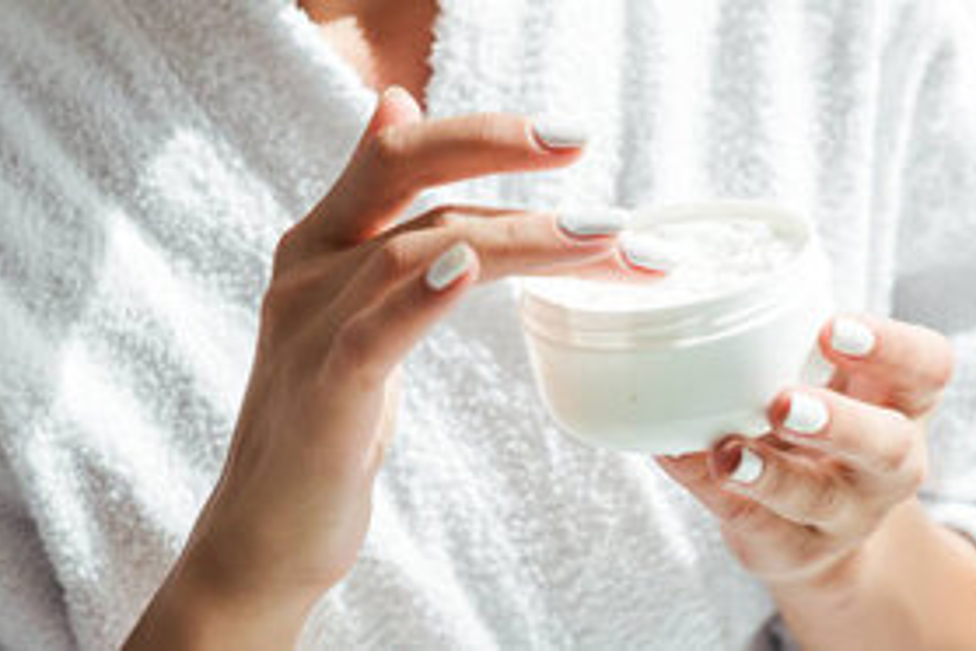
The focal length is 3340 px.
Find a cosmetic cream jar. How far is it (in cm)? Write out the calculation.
Location: (683, 330)
Edge pixels: (543, 400), (823, 260)
Size in pixels = sqrt((823 - 543)^2 + (400 - 260)^2) = 313 px
True size: about 7.8 cm
Distance = focal length * true size / size in pixels = 3340 * 7.8 / 313 = 83.2 cm
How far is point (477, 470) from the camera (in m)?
1.073
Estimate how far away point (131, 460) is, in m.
1.045
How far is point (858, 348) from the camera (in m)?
0.871
